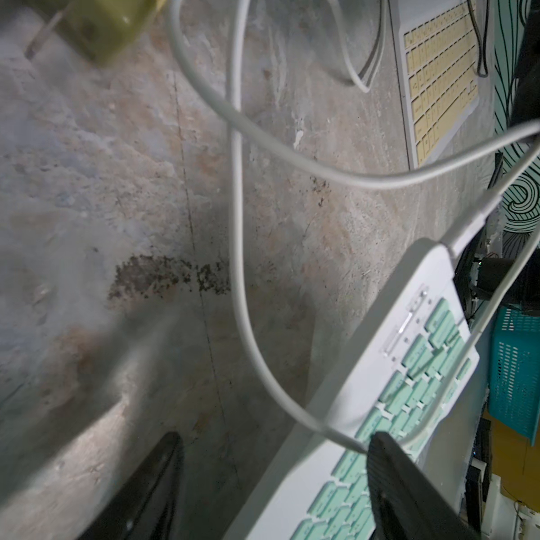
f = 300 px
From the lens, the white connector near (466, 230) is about 120 mm away.
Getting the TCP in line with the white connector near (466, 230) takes 76 mm to the right and 49 mm up.
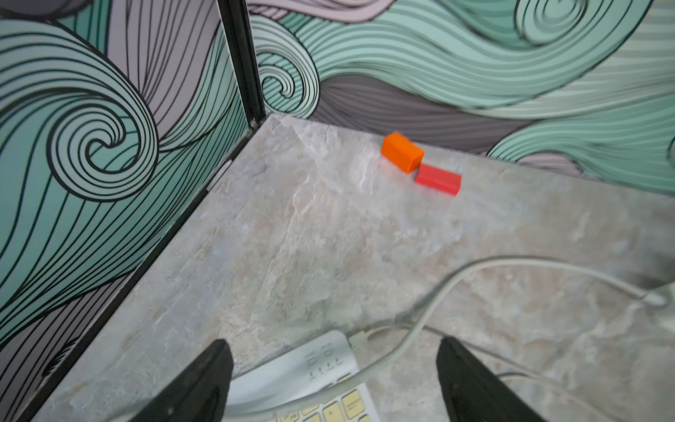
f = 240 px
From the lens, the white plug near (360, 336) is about 232 mm away.
